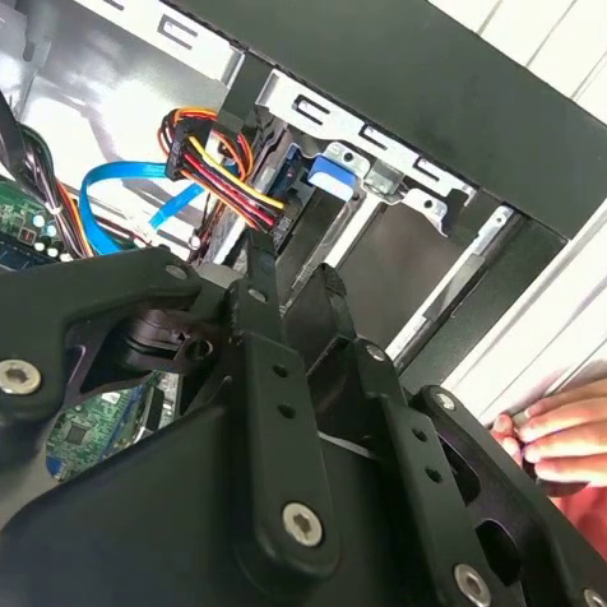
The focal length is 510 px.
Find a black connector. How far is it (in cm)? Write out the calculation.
Position in the image: (199, 128)
Edges: (174, 180), (196, 118)
Size in the image = sqrt((196 - 174)^2 + (180 - 118)^2) = 66 px
Physical size: about 2.6 cm
Distance = focal length * physical size / size in the image = 510 * 2.6 / 66 = 20.1 cm
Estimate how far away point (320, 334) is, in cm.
13.9
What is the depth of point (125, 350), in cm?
11.0
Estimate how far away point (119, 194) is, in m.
0.350
